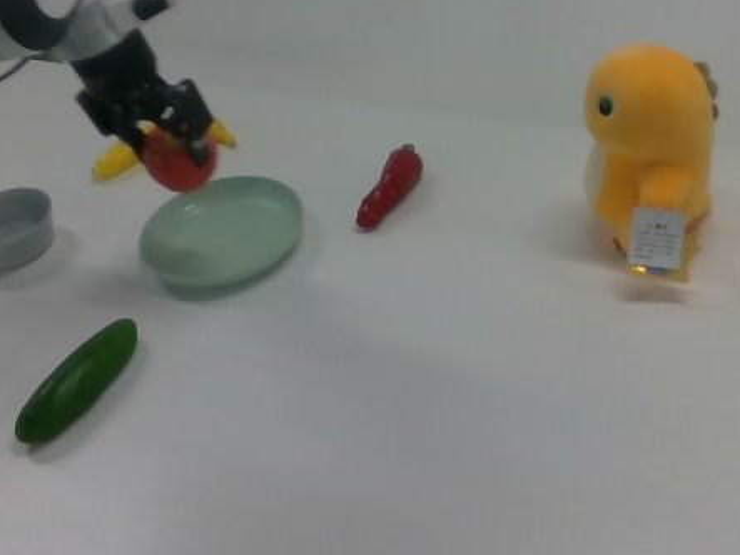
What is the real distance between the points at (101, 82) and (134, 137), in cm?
12.0
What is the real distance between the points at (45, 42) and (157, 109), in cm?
18.8
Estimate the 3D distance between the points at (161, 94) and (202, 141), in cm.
7.4
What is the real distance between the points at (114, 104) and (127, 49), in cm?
8.0
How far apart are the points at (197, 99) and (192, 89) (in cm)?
1.3
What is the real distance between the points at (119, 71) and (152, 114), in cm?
6.4
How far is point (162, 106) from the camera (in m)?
1.018
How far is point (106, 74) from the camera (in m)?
0.971
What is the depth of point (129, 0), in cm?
94.3
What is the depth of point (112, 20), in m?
0.941
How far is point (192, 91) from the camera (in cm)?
100.7
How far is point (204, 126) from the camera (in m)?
1.027
